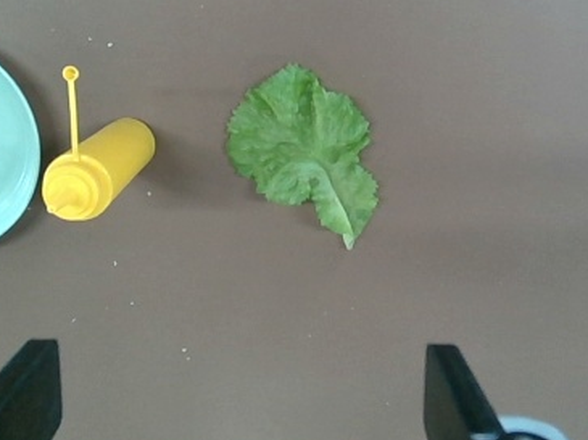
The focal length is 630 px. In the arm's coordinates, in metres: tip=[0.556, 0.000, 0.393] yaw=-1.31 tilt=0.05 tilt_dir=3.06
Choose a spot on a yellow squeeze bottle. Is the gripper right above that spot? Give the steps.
Yellow squeeze bottle: at (86, 178)
Where the gripper would land: (279, 128)
Gap right in the picture ≈ -0.126 m
Gap up in the picture ≈ -0.010 m
Picture right, in the arm's axes = (cos(yaw), sin(yaw)) = (cos(-1.31), sin(-1.31)) = (0.258, -0.966)
Picture up, in the arm's axes = (-sin(yaw), cos(yaw)) = (0.966, 0.258)
Move = gap right · picture right + gap up · picture up = -0.126 · (0.258, -0.966) + (-0.010) · (0.966, 0.258) = (-0.042, 0.119) m
Goal = tip + move = (0.556, 0.000) + (-0.042, 0.119) = (0.514, 0.119) m
Distance to move = √((-0.042)² + 0.119²) = 0.126 m
Lined up (within 0.02 m)? 0.126 ≥ 0.02, so no
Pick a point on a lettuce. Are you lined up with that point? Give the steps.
Lettuce: at (297, 136)
Where the gripper would land: (279, 128)
Gap right in the picture ≈ 0.015 m
Gap up in the picture ≈ -0.007 m
Picture right, in the arm's axes = (cos(yaw), sin(yaw)) = (cos(-1.31), sin(-1.31)) = (0.258, -0.966)
Picture up, in the arm's axes = (-sin(yaw), cos(yaw)) = (0.966, 0.258)
Move = gap right · picture right + gap up · picture up = 0.015 · (0.258, -0.966) + (-0.007) · (0.966, 0.258) = (-0.003, -0.016) m
Goal = tip + move = (0.556, 0.000) + (-0.003, -0.016) = (0.553, -0.016) m
Distance to move = √((-0.003)² + (-0.016)²) = 0.016 m
Lined up (within 0.02 m)? 0.016 < 0.02, so yes
